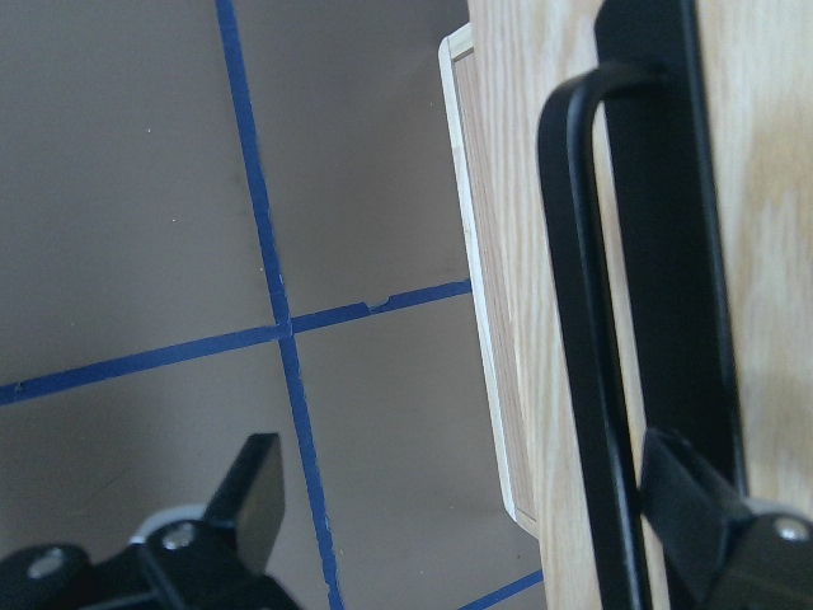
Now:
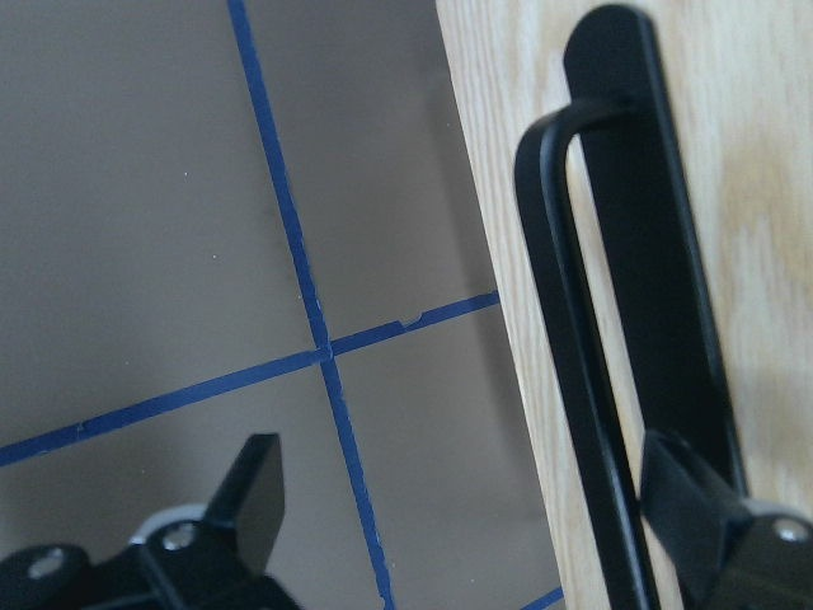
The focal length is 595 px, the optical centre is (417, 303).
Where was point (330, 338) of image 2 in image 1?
[291, 315]
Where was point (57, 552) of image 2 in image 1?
on the gripper
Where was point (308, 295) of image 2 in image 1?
[270, 268]
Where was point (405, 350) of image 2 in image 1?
[369, 333]
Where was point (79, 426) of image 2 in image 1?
[17, 386]
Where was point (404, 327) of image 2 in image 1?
[370, 309]
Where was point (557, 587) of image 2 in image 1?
[507, 585]
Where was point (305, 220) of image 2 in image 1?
[273, 190]
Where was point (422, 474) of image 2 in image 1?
[377, 462]
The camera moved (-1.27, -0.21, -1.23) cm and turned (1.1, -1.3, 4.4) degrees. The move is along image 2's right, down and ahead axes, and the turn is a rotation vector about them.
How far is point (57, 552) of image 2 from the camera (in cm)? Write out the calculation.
In image 1: it moves with the camera, so can't triangulate
Estimated depth ≈ 9.5 cm
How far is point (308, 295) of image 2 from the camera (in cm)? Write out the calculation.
In image 1: (270, 268)
Lens distortion: small
With the camera's turn undone = (270, 268) rotated by (-1.1, 1.3, -4.4) degrees = (283, 290)
Parallax in x = 283 - 308 = -25 px
Pixels from centre = 283 - 417 = -134 px
Depth = (focal length × move right - pixels from centre × move ahead) / parallax = (595 × (-1.27) - (-134) × (-1.23)) / (-25) = (-755.65 - 164.82) / (-25) = -920.47 / (-25) = 36.8 cm
